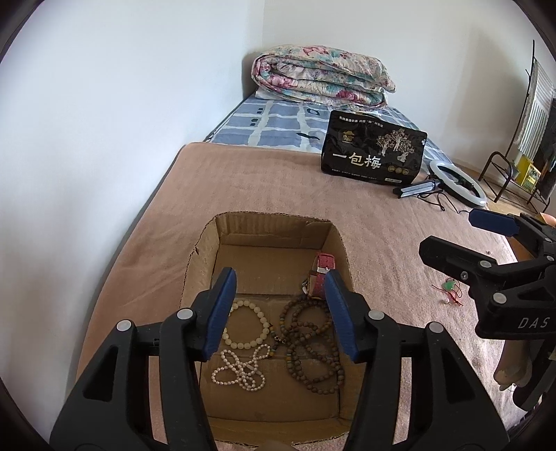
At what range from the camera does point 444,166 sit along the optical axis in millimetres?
599

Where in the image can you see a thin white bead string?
(240, 372)

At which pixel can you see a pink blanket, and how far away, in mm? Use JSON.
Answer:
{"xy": [278, 187], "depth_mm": 422}

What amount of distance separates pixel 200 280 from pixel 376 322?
0.21 meters

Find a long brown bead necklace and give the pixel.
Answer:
[309, 343]

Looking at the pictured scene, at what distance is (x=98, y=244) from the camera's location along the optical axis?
245 mm

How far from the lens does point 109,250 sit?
27.2 cm

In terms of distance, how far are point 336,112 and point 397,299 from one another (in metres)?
0.36

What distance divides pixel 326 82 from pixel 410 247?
92.3cm

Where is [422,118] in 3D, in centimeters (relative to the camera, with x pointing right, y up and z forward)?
(115.7, 81.0, 131.2)

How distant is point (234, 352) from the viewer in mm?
201

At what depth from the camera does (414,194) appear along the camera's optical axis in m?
0.44

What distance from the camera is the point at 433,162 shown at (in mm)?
572

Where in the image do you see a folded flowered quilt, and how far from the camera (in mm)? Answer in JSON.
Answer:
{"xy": [319, 76], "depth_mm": 871}

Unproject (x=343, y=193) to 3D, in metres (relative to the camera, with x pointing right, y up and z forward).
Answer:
(0.132, 0.052, 0.426)

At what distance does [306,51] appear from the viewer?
0.78 meters

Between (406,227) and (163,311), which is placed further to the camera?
(406,227)

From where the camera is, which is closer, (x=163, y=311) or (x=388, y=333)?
(x=388, y=333)

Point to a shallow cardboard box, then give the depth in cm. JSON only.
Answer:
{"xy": [275, 249], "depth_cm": 30.9}

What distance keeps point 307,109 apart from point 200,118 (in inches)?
20.29

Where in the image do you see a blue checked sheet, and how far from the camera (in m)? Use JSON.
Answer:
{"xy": [275, 125], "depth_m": 0.702}

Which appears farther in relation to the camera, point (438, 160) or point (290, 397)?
point (438, 160)

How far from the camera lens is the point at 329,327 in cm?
22.7
